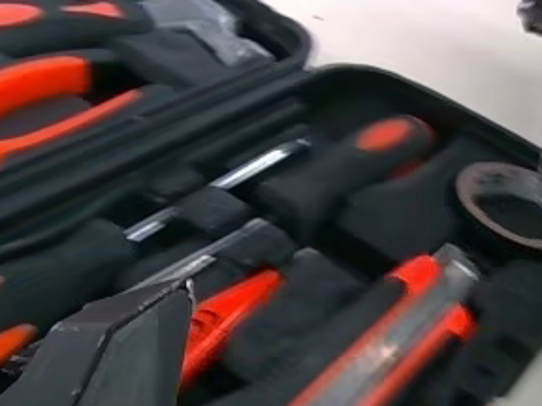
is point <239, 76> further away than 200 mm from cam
yes
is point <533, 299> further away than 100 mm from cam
yes
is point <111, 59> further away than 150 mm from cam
yes
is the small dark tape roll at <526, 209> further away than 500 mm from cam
no
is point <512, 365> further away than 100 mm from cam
yes
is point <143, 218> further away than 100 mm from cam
yes
